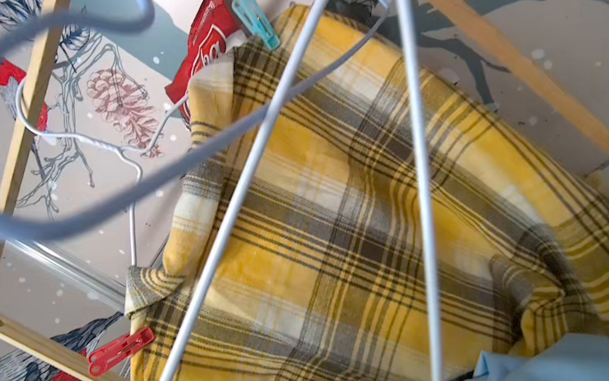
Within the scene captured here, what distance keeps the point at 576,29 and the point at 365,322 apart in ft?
1.430

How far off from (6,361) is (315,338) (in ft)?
2.394

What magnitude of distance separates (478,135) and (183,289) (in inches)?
11.64

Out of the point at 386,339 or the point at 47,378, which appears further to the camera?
the point at 47,378

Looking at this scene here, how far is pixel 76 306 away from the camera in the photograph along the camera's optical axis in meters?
0.889

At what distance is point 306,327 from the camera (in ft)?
1.246

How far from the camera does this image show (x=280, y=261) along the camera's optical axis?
1.250ft

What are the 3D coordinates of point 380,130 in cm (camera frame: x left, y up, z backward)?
(-7.3, 5.4, -40.8)

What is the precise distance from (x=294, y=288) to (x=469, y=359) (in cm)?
19.0

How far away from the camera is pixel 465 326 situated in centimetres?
42.1

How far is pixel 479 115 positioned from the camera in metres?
0.371

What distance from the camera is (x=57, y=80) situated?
674 mm

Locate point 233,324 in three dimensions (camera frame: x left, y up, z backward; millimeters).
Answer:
(66, -115, -366)

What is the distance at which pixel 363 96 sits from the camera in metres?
0.404

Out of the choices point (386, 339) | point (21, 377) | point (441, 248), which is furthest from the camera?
point (21, 377)

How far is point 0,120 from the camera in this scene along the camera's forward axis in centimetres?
73.1

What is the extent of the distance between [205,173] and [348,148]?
0.155m

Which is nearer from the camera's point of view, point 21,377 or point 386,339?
point 386,339

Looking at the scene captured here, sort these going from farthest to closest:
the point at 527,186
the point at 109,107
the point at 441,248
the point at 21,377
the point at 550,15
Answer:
the point at 21,377
the point at 109,107
the point at 550,15
the point at 441,248
the point at 527,186

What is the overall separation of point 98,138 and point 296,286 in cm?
53.9

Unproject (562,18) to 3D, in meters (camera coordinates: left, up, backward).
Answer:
(-0.317, 0.198, -0.531)

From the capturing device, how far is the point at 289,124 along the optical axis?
0.388 metres

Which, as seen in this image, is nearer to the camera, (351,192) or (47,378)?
(351,192)
